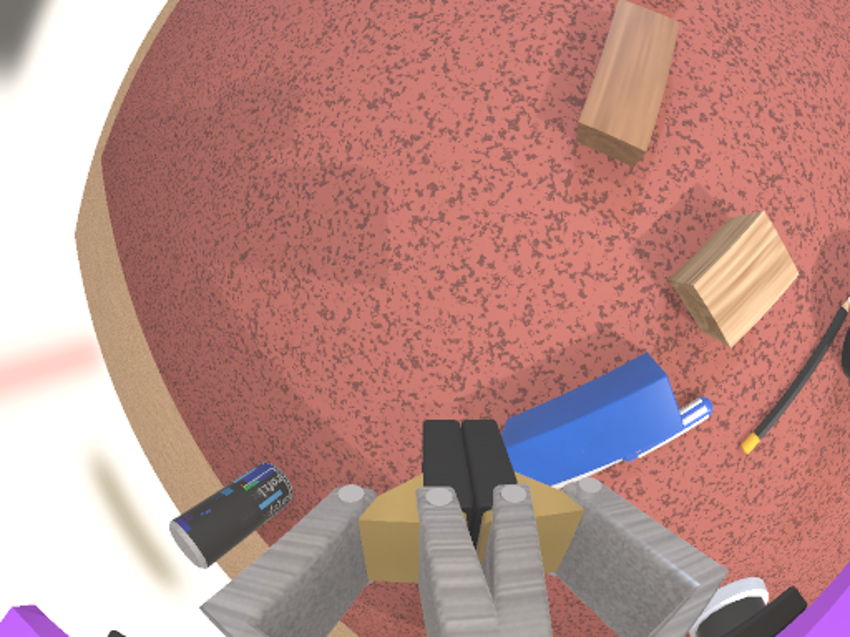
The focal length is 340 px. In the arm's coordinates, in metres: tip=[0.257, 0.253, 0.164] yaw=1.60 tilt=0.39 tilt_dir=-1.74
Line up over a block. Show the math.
Block: at (593, 423)
Where the gripper would land: (517, 341)
Offset right in the image ≈ 0.048 m
Offset up in the image ≈ -0.028 m
Image right, in the arm's axes = (cos(yaw), sin(yaw)) = (cos(1.60), sin(1.60)) = (-0.029, 1.000)
Image up, in the arm's axes = (-sin(yaw), cos(yaw)) = (-1.000, -0.029)
Move = offset right * image right + offset up * image up = 0.048 * (-0.029, 1.000) + (-0.028) * (-1.000, -0.029) = (0.027, 0.049) m
New position = tip + move = (0.257, 0.253) + (0.027, 0.049) = (0.284, 0.302) m
Distance to move = sqrt(0.027^2 + 0.049^2) = 0.056 m
Lined up before the move (within 0.02 m)? 0.056 >= 0.02, so no
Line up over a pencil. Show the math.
Pencil: at (799, 380)
Where the gripper would land: (517, 341)
Offset right in the image ≈ 0.208 m
Offset up in the image ≈ -0.008 m
Image right, in the arm's axes = (cos(yaw), sin(yaw)) = (cos(1.60), sin(1.60)) = (-0.029, 1.000)
Image up, in the arm's axes = (-sin(yaw), cos(yaw)) = (-1.000, -0.029)
Move = offset right * image right + offset up * image up = 0.208 * (-0.029, 1.000) + (-0.008) * (-1.000, -0.029) = (0.002, 0.208) m
New position = tip + move = (0.257, 0.253) + (0.002, 0.208) = (0.259, 0.461) m
Distance to move = sqrt(0.002^2 + 0.208^2) = 0.208 m
Lined up before the move (within 0.02 m)? 0.208 >= 0.02, so no
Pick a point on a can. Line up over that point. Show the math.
Can: at (231, 515)
Where the gripper would land: (517, 341)
Offset right in the image ≈ -0.211 m
Offset up in the image ≈ -0.171 m
Image right, in the arm's axes = (cos(yaw), sin(yaw)) = (cos(1.60), sin(1.60)) = (-0.029, 1.000)
Image up, in the arm's axes = (-sin(yaw), cos(yaw)) = (-1.000, -0.029)
Move = offset right * image right + offset up * image up = -0.211 * (-0.029, 1.000) + (-0.171) * (-1.000, -0.029) = (0.177, -0.206) m
New position = tip + move = (0.257, 0.253) + (0.177, -0.206) = (0.434, 0.047) m
Distance to move = sqrt(0.177^2 + (-0.206)^2) = 0.272 m
Lined up before the move (within 0.02 m)? 0.272 >= 0.02, so no
